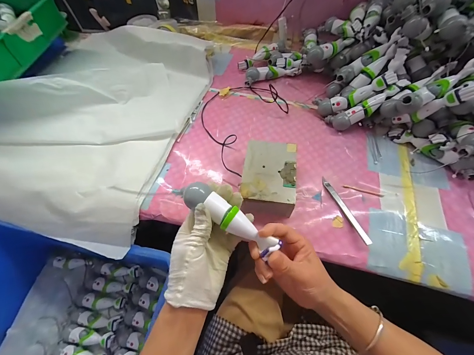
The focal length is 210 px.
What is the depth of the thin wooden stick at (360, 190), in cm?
39.6
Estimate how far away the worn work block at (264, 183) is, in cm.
38.7
